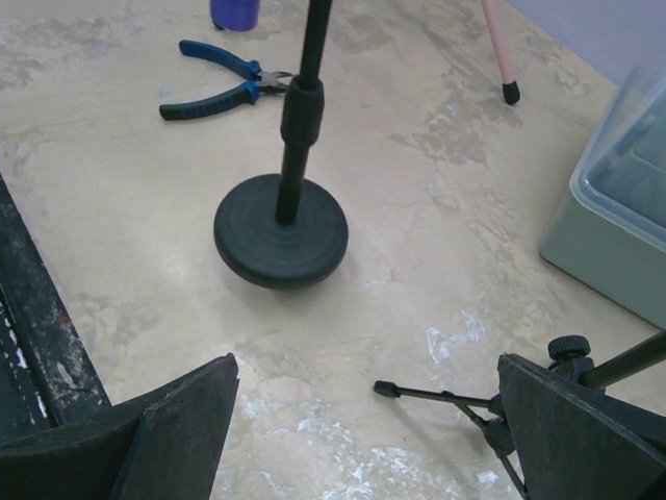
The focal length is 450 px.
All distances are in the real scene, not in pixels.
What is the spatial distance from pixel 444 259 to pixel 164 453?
14.79 inches

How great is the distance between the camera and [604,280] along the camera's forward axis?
398mm

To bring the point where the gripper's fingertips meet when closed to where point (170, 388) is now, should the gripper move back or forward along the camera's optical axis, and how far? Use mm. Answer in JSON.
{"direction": "back", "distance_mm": 36}

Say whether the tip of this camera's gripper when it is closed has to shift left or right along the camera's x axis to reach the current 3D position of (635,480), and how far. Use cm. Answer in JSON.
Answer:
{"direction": "right", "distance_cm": 3.7}

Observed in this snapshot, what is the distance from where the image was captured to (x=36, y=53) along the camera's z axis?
566 millimetres

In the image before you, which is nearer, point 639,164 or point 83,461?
point 83,461

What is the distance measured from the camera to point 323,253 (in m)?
0.366

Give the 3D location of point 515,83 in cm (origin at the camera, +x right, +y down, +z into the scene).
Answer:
(22.6, -20.6, 54.1)

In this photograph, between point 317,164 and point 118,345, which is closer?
point 118,345

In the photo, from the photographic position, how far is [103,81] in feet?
1.792

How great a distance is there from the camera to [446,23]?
2.100ft

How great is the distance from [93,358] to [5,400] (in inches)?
2.47

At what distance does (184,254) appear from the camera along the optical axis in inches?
17.10

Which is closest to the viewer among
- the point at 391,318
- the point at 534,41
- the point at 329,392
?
the point at 329,392

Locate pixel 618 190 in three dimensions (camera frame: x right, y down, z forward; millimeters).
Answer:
(222, -47, 330)

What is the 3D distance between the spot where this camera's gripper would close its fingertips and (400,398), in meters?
0.245

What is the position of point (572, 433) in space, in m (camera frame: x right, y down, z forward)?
(0.049, 0.038, 0.088)

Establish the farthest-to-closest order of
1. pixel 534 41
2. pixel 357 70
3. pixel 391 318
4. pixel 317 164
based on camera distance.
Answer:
pixel 534 41 > pixel 357 70 > pixel 317 164 > pixel 391 318

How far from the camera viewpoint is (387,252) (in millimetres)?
442

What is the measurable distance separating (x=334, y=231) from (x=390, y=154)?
17.2cm

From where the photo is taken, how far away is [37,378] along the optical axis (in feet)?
1.233

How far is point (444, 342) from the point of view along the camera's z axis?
39.7 cm

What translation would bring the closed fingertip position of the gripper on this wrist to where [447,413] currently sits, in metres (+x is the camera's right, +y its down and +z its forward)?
(0.084, 0.098, 0.220)

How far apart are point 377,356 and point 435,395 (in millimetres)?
74

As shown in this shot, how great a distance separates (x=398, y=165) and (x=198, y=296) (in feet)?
0.821

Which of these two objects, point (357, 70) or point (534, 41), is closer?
point (357, 70)

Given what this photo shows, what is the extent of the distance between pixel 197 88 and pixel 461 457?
483mm
